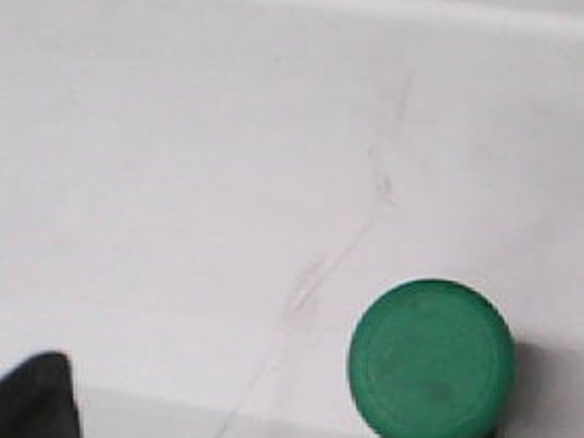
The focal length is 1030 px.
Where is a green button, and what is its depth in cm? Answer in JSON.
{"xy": [434, 348], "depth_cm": 23.1}
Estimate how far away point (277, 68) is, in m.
0.35
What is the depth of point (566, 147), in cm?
32.5
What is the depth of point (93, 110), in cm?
35.0
